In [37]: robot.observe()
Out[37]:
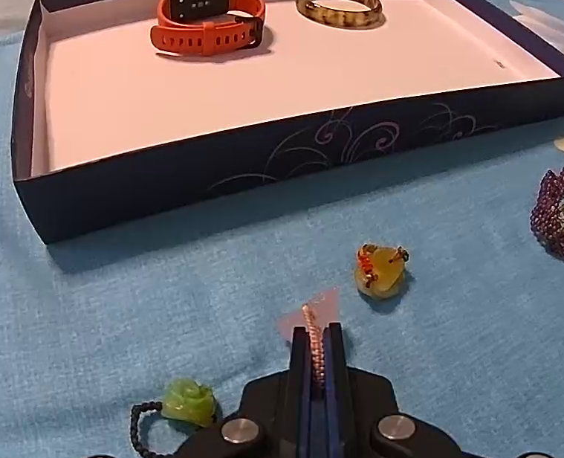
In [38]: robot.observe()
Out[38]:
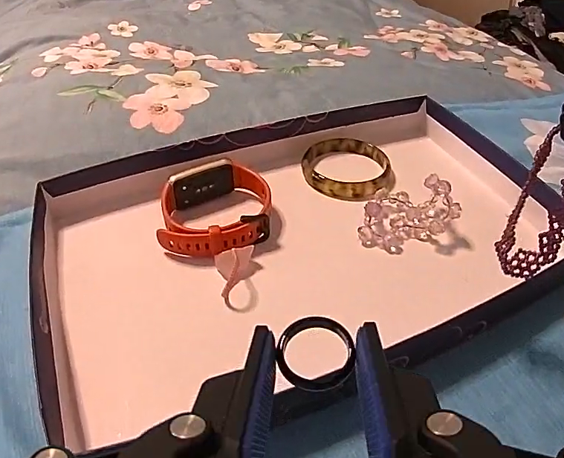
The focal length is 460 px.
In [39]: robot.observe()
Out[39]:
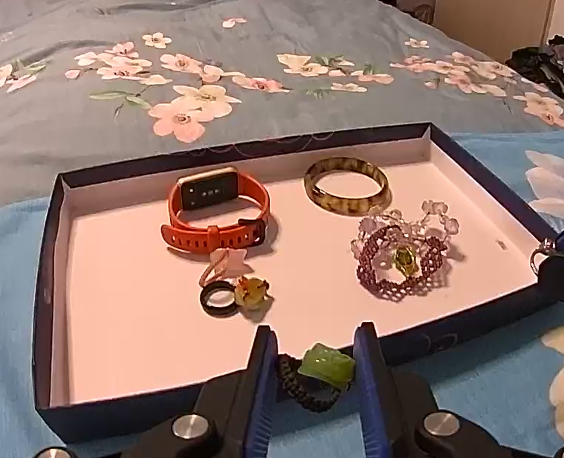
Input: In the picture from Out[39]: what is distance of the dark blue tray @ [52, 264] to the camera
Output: About 23.8 cm
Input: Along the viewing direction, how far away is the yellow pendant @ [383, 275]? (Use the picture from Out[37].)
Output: About 14.8 cm
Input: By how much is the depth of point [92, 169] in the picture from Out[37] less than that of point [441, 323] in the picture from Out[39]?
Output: 6.3 cm
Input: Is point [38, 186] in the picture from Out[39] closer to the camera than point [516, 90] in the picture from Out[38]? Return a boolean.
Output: True
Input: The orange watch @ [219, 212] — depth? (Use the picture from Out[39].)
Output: About 31.1 cm
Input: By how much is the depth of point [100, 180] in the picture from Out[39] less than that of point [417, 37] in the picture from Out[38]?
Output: 53.1 cm
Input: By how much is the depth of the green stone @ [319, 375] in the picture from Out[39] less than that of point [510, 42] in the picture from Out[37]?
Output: 15.3 cm
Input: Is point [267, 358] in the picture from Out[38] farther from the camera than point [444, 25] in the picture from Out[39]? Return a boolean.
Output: False
